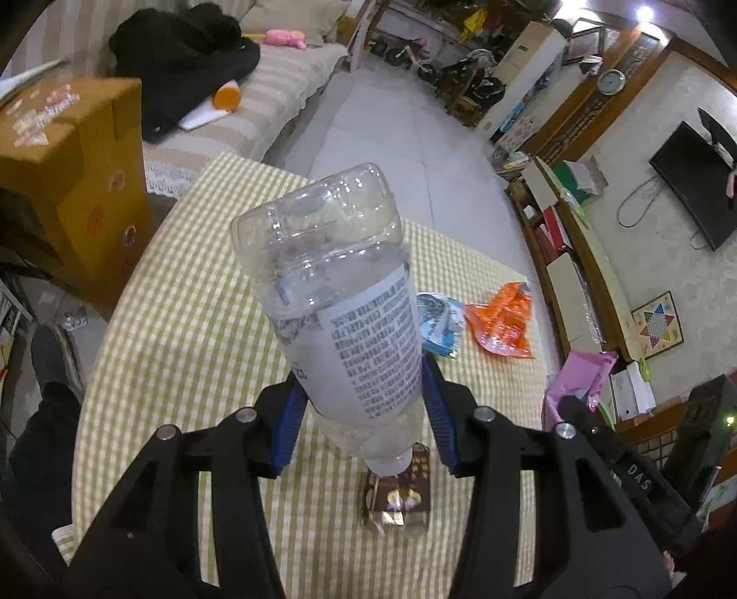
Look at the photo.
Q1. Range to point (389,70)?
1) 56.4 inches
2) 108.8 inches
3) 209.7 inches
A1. 2

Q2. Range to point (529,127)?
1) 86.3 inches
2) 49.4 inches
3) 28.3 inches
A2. 1

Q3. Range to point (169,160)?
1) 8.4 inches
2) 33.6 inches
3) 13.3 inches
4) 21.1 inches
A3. 3

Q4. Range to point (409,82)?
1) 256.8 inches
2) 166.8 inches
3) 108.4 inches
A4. 3

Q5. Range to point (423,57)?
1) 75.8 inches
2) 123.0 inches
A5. 2

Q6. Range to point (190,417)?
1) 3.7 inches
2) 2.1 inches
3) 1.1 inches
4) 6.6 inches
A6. 4

